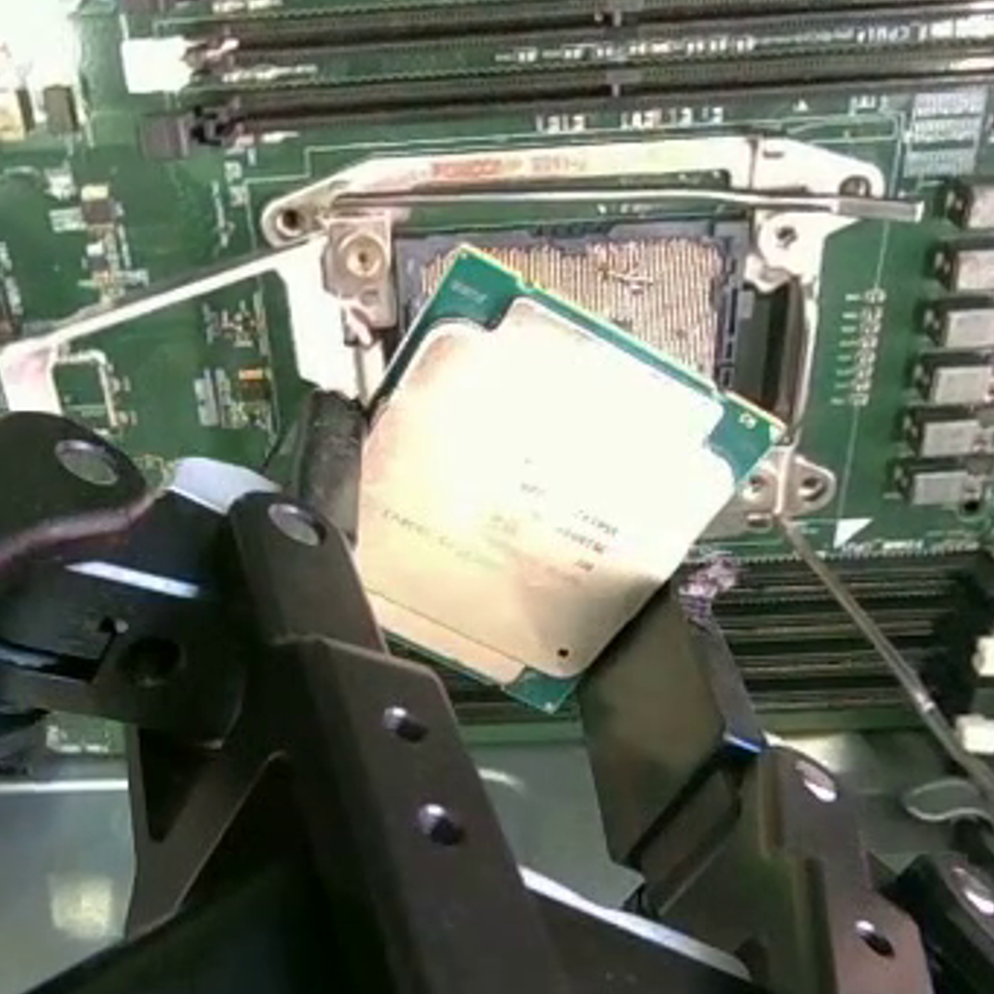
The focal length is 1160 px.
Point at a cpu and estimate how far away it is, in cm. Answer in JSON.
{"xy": [540, 491], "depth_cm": 14.1}
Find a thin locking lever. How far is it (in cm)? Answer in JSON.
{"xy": [902, 671], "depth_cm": 22.1}
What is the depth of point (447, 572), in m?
0.149
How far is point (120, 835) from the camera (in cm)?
24.9
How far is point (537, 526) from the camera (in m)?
0.144
